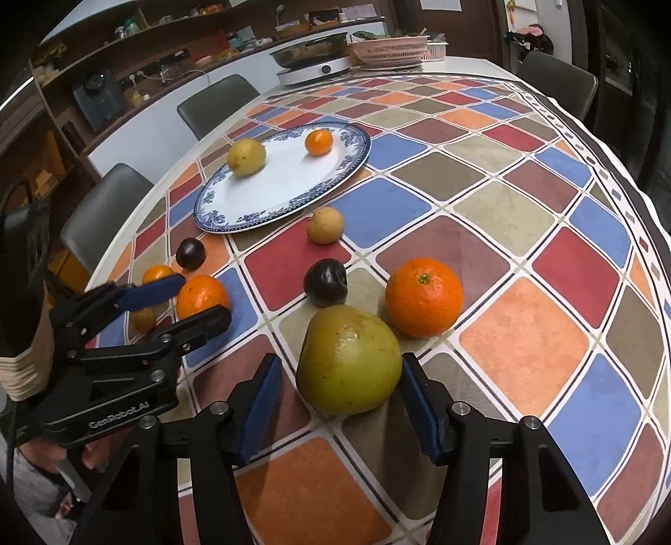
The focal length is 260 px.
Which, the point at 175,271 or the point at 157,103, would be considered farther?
the point at 157,103

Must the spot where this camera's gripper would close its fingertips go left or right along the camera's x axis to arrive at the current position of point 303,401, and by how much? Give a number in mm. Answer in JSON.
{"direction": "left", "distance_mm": 21}

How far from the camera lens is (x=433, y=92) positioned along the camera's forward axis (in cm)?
35.1

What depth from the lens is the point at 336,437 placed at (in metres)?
0.12

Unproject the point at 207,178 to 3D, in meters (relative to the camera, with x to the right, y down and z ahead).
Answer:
(-0.203, -0.170, 0.336)

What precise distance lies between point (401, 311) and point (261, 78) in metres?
1.96

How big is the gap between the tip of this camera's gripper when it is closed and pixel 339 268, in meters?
0.05

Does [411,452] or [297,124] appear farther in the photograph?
[297,124]

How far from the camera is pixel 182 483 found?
0.362 ft

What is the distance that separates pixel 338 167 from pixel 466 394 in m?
0.22

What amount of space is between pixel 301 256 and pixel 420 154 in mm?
163

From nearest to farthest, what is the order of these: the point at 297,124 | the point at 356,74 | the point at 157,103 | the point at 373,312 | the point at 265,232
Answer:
the point at 373,312 < the point at 265,232 < the point at 297,124 < the point at 356,74 < the point at 157,103

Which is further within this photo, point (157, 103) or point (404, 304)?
point (157, 103)

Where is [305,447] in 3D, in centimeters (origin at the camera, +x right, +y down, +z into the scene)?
(-1.7, 8.2, 11.5)

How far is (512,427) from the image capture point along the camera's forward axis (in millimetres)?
65

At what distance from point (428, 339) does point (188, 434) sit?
12.0cm

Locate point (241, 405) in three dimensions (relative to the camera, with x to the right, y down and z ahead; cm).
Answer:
(-3.4, 4.0, 7.9)

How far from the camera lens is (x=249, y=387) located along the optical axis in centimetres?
8.9

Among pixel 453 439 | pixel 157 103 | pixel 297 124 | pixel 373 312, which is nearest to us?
pixel 453 439

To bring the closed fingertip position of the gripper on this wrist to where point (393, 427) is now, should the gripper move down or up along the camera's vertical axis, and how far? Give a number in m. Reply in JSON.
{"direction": "down", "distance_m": 0.031}

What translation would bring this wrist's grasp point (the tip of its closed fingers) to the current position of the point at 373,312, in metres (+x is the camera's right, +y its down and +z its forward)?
(0.019, -0.023, 0.019)

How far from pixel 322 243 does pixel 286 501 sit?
167mm

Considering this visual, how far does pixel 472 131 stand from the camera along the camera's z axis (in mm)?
243

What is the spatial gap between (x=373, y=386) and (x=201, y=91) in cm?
108.6

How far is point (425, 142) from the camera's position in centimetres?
24.2

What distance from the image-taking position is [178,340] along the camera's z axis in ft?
0.38

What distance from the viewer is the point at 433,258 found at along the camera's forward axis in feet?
0.52
